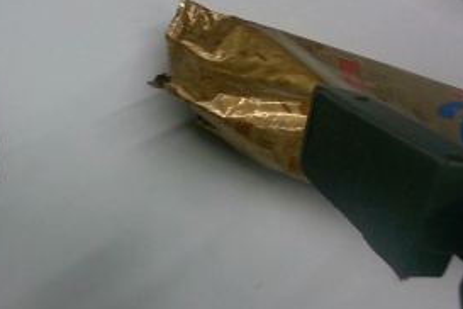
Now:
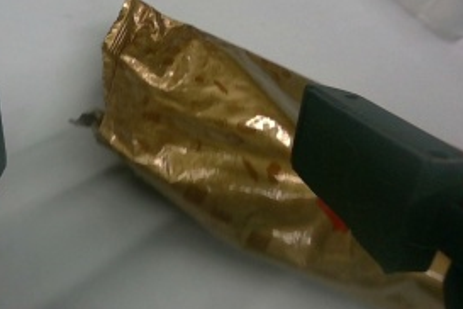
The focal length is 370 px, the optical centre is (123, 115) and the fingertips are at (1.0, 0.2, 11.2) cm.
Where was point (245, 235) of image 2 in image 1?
[286, 159]
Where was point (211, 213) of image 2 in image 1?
[257, 142]
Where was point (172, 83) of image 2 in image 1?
[222, 57]
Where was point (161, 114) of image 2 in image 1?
[214, 77]
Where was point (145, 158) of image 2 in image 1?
[204, 103]
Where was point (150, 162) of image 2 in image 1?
[208, 105]
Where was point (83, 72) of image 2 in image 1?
[151, 59]
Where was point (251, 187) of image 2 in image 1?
[289, 122]
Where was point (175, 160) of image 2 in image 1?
[226, 103]
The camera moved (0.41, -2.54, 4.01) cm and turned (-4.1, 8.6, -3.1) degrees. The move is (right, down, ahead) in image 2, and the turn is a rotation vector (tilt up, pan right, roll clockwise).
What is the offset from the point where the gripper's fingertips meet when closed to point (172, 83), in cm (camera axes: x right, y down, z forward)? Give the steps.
Match in image 1: (222, 57)
Lens distortion: small
Without the rotation = (222, 57) rotated by (4.1, -8.6, 3.1) degrees = (169, 35)
Shift in y = 35 − 83 = -48 px
Pixels from centre = 35 − 115 = -80 px
Depth = (focal length × move down − pixels from centre × move ahead) ÷ shift = (370 × (-2.54) − (-80) × 4.01) ÷ (-48) = (-939.8 − (-320.8)) ÷ (-48) = -619 ÷ (-48) = 12.9 cm
Right of the camera = (x − centre x) × depth ÷ focal length = (172 − 123) × 12.9 ÷ 370 = 1.7 cm
Down from the camera = (y − centre y) × depth ÷ focal length = (83 − 115) × 12.9 ÷ 370 = -1.1 cm
From the fingertips = (right, down, depth) − fingertips = (1.7, -1.1, 12.9) − (1.0, 0.2, 11.2) = (0.7, -1.3, 1.7) cm
Would closing now pinch that exact spot? no
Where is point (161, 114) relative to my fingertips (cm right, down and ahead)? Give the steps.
Match in image 1: (214, 77)
Lens distortion: small
Without the rotation = (214, 77) rotated by (4.1, -8.6, 3.1) degrees = (160, 55)
Shift in y = 55 − 114 = -59 px
Pixels from centre = 55 − 115 = -60 px
Depth = (focal length × move down − pixels from centre × move ahead) ÷ shift = (370 × (-2.54) − (-60) × 4.01) ÷ (-59) = (-939.8 − (-240.6)) ÷ (-59) = -699.2 ÷ (-59) = 11.9 cm
Right of the camera = (x − centre x) × depth ÷ focal length = (161 − 123) × 11.9 ÷ 370 = 1.2 cm
Down from the camera = (y − centre y) × depth ÷ focal length = (114 − 115) × 11.9 ÷ 370 = 0.0 cm
From the fingertips = (right, down, depth) − fingertips = (1.2, 0.0, 11.9) − (1.0, 0.2, 11.2) = (0.2, -0.2, 0.7) cm
Would closing now pinch that exact spot? maybe
